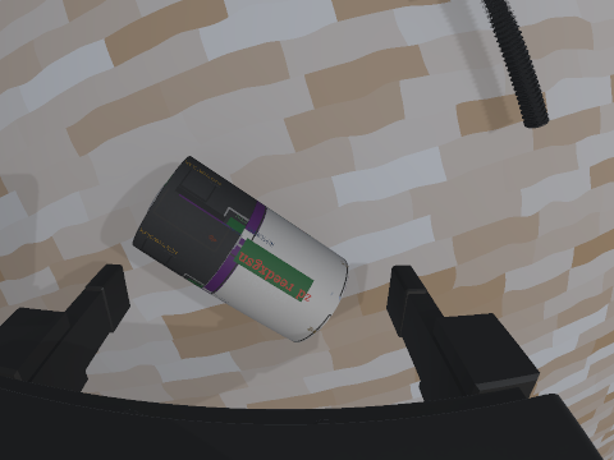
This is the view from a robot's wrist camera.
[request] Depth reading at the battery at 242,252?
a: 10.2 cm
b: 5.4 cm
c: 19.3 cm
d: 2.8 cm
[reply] a
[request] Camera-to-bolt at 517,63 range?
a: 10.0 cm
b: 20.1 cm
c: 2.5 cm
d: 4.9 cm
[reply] a
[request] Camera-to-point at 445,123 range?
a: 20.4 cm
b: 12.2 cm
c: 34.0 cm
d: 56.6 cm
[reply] b
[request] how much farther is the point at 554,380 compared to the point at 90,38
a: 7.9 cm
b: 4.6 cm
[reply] a
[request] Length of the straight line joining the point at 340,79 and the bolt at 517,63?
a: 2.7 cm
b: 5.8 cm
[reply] b
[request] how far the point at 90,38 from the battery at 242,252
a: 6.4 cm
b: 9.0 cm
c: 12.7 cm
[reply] b
